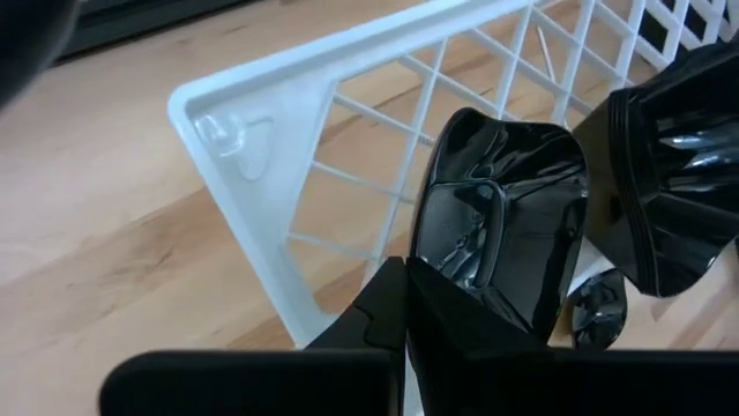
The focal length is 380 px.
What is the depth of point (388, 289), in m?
0.08
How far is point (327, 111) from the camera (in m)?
0.13
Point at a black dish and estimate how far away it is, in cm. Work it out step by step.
Location: (504, 190)
Endpoints: (419, 199), (581, 240)
Span in pixels = sqrt((581 - 419)^2 + (240 - 199)^2) = 167 px
True span: about 5.4 cm
Depth = focal length * true span / span in pixels = 380 * 5.4 / 167 = 12.3 cm
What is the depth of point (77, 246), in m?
0.22
